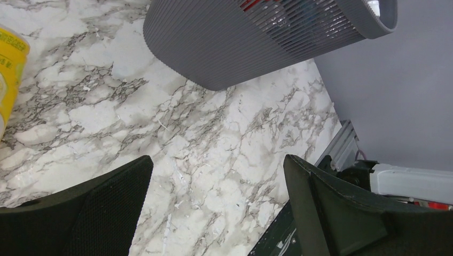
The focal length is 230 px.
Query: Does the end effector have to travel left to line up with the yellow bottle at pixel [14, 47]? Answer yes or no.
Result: Yes.
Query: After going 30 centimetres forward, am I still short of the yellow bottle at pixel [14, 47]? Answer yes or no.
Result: No.
